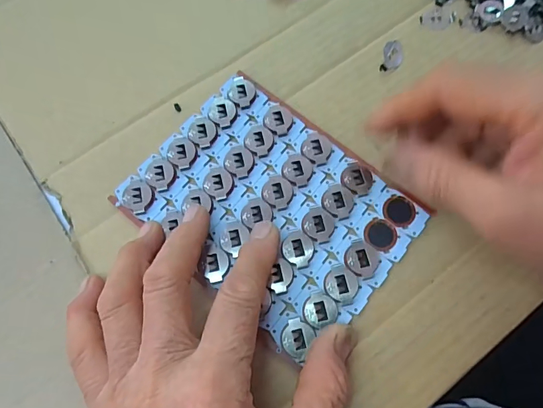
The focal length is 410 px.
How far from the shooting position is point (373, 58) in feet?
0.883

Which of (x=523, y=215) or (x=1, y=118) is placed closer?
(x=523, y=215)

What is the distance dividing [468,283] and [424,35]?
0.549 ft

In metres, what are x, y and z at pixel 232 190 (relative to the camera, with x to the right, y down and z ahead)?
(-0.022, -0.008, 0.236)

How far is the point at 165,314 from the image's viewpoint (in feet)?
0.569

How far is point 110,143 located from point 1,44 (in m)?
0.122

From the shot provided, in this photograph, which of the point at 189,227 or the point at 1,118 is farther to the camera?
the point at 1,118

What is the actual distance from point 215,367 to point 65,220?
14.0cm

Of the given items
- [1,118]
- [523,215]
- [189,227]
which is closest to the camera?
[523,215]

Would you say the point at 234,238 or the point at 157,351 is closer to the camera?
the point at 157,351

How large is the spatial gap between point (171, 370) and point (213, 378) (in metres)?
0.020

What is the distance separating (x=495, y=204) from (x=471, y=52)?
14.8 cm

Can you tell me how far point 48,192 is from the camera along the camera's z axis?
0.806 ft

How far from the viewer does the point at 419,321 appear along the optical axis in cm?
21.3

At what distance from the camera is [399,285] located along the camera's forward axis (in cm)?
21.9

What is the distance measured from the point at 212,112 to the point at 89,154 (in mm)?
82

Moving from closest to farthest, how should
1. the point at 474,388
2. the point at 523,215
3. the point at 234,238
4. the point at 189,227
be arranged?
the point at 523,215 < the point at 189,227 < the point at 234,238 < the point at 474,388

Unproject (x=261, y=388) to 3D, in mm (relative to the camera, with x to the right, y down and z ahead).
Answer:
(-5, 93, 204)

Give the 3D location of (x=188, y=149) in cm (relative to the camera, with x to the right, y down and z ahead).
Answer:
(-5.0, -3.3, 24.5)

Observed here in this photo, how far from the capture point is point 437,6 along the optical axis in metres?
0.281

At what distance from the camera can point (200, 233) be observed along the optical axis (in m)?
0.210

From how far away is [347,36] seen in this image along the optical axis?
277 mm

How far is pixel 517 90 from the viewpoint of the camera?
0.526 feet
